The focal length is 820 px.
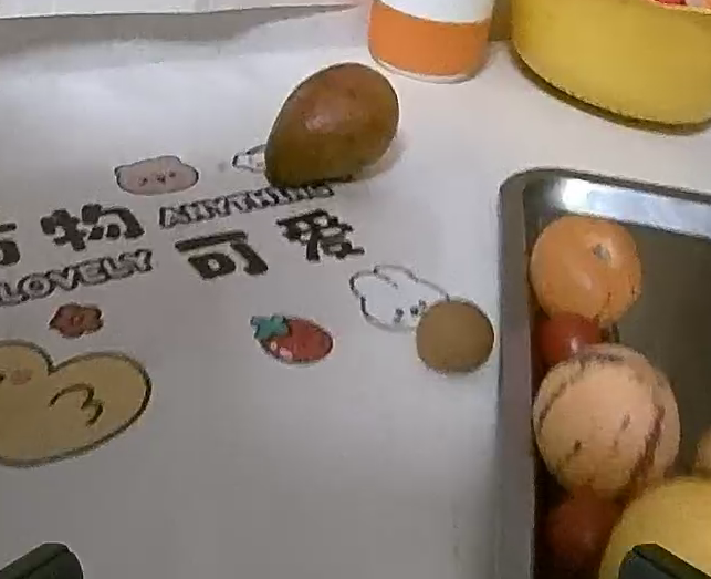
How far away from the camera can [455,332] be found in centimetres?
29.6

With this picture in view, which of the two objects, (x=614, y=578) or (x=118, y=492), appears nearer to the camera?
(x=614, y=578)

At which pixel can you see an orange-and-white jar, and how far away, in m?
(436, 6), 0.499 m

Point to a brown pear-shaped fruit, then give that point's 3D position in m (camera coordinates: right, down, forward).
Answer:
[333,124], at (-0.010, -0.075, 0.372)

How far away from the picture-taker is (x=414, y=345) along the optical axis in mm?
310

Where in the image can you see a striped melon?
(607, 421)

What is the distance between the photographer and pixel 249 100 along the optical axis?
1.523 feet

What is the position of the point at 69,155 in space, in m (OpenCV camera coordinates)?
(-0.139, -0.067, 0.383)

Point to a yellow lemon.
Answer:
(707, 543)

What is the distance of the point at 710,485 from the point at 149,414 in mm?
172

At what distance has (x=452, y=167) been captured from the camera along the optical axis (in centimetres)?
43.9

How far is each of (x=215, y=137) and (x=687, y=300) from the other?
24.8 centimetres

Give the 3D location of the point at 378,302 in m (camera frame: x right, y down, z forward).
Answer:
(0.009, 0.005, 0.328)

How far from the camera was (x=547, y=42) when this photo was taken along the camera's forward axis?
523mm

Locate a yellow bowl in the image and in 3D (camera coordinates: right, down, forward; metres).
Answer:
(640, 55), at (0.179, -0.149, 0.485)

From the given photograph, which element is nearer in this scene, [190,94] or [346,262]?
[346,262]

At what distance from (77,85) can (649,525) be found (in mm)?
382

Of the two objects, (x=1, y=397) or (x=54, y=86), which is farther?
(x=54, y=86)

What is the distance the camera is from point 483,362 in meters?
0.308

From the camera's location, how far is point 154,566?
0.697 feet

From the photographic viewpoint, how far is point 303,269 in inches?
13.33

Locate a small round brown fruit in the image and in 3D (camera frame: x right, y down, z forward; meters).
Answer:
(455, 338), at (0.036, 0.017, 0.295)

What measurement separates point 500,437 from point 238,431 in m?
0.085
